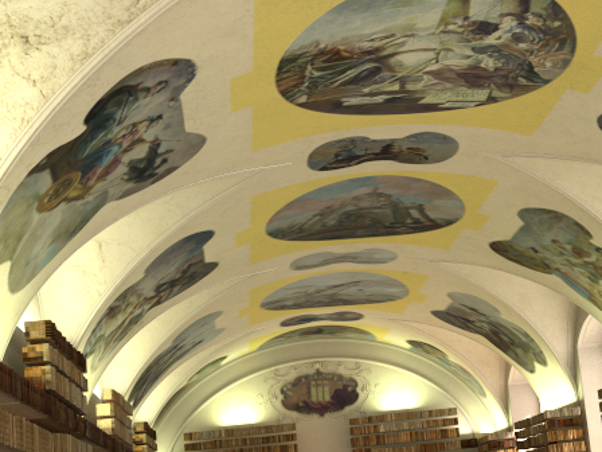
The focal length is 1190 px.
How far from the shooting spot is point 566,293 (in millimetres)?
24634

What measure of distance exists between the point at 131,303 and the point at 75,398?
3.76m

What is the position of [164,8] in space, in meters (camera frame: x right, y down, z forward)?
(-1.30, -2.10, 11.80)

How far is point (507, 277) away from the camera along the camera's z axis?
27156mm

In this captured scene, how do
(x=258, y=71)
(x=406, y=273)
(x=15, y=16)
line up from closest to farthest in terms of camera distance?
(x=15, y=16) → (x=258, y=71) → (x=406, y=273)

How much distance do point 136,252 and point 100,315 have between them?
4.87 ft

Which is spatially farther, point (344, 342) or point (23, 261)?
point (344, 342)

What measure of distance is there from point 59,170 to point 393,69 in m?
4.54

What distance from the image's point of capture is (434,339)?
115ft

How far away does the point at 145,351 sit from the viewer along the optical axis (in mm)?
27491

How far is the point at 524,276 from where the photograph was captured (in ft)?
82.8

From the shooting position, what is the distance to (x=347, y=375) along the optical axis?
1489 inches

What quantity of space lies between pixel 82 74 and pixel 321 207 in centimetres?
1039

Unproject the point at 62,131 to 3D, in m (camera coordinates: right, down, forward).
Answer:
(-2.48, -0.99, 12.85)

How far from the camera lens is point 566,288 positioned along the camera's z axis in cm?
2437

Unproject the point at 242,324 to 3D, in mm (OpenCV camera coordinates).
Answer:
(-1542, 2647, 32135)

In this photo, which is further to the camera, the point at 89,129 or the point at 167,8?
the point at 89,129

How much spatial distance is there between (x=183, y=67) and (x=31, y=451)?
4730 millimetres

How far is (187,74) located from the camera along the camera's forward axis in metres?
13.7

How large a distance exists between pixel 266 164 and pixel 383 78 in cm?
324

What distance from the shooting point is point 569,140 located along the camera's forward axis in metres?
17.7

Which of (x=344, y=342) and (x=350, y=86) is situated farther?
(x=344, y=342)

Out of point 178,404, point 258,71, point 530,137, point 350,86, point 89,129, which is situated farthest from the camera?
point 178,404
